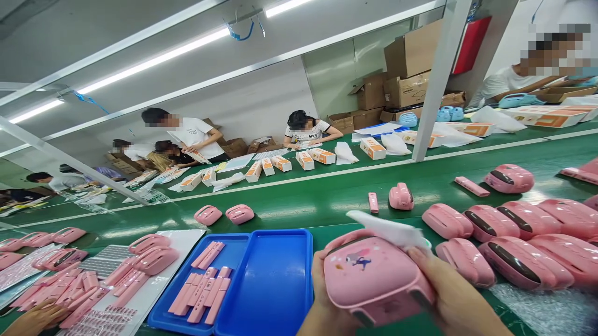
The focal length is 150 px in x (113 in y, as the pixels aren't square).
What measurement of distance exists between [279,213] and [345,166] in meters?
0.583

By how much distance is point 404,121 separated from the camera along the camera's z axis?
1273 mm

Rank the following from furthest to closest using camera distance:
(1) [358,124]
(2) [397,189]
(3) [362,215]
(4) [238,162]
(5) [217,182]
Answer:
(1) [358,124] > (4) [238,162] > (5) [217,182] > (2) [397,189] > (3) [362,215]

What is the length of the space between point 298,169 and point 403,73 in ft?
7.543

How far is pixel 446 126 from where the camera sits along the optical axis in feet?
3.305

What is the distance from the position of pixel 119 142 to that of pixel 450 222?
3.811m

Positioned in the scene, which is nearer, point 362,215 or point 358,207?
point 362,215

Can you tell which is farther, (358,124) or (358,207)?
(358,124)

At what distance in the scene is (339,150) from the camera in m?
1.094

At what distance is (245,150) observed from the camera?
3.611 metres

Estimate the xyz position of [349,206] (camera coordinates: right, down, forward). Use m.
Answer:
(0.261, 0.227, 0.663)

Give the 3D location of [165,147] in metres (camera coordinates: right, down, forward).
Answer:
(-1.776, -0.398, 2.053)

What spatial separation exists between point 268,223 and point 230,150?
119.05 inches

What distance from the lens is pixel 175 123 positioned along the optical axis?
1.518 meters

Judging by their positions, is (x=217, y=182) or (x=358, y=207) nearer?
(x=358, y=207)

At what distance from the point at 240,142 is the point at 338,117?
222.6 cm

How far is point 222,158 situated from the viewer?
6.448 ft

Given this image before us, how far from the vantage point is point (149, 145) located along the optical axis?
2.458m

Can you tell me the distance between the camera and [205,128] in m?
1.595

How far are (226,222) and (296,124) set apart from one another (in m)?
1.160

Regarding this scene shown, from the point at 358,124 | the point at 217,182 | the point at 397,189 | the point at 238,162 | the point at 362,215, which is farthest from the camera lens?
the point at 358,124

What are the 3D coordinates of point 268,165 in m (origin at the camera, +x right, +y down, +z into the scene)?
(-0.182, -0.028, 1.146)

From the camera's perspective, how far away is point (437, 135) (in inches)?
33.94
